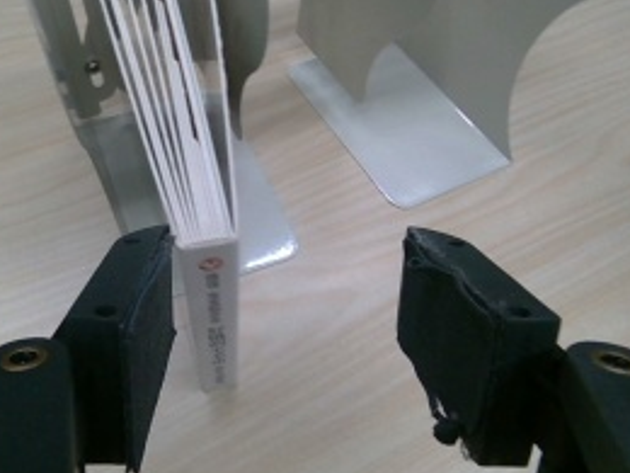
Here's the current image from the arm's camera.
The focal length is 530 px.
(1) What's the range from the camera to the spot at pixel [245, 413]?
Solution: About 232 mm
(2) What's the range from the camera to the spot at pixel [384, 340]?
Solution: About 262 mm
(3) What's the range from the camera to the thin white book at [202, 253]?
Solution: About 134 mm
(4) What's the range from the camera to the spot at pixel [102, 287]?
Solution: About 78 mm
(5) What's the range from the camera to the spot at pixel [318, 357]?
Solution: About 252 mm
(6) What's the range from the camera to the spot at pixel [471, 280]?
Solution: About 87 mm
